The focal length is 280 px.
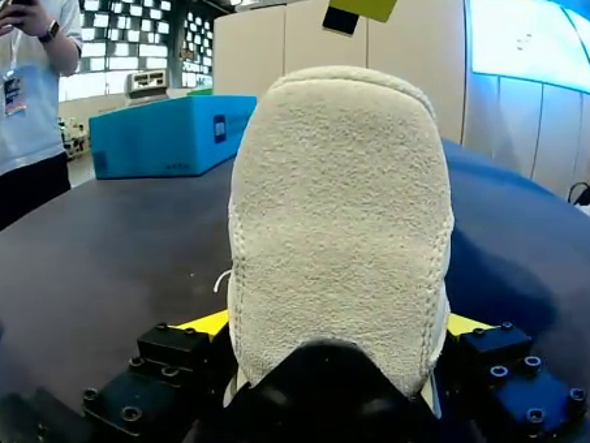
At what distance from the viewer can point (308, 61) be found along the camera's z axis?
2.163 metres

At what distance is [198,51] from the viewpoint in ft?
17.828

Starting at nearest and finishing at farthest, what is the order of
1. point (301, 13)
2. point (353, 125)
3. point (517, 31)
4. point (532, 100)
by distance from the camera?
point (353, 125), point (517, 31), point (532, 100), point (301, 13)

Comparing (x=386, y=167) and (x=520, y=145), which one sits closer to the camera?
(x=386, y=167)

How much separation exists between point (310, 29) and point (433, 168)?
2.578 meters

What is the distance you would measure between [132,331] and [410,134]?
0.182 metres

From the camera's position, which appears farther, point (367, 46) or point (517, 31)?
point (367, 46)

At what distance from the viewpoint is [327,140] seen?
77mm

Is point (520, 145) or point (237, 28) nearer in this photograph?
point (520, 145)

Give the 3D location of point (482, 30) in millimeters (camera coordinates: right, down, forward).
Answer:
(1283, -1370, 1262)

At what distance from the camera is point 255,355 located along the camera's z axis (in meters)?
0.085

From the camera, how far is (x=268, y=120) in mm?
80

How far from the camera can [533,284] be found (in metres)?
0.148

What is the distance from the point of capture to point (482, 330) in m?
0.077

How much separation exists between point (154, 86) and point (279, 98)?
150.95 inches

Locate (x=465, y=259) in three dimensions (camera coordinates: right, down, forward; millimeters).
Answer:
(139, 34, 194)

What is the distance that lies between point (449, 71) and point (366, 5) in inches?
88.60

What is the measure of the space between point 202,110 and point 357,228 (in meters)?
0.458

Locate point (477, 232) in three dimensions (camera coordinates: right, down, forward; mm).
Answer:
(183, 13, 235)

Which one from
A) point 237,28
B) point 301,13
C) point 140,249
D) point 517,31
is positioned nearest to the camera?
point 140,249

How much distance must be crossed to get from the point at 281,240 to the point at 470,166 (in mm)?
562

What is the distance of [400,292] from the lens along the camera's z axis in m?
0.077

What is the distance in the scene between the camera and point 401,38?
5.646 feet
